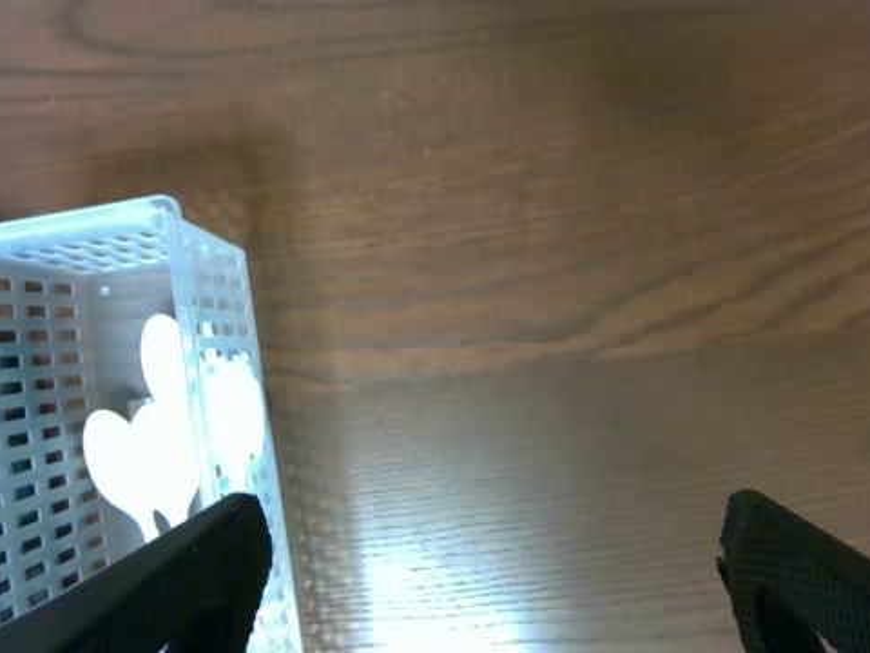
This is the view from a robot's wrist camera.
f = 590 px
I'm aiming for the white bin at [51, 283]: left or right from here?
Left.
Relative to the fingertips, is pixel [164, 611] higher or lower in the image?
Lower.
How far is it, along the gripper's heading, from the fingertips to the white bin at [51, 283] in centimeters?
23.7 cm.
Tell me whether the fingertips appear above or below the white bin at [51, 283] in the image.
Below.
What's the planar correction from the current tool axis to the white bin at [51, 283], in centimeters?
Left 24.7 cm; down 4.5 cm.
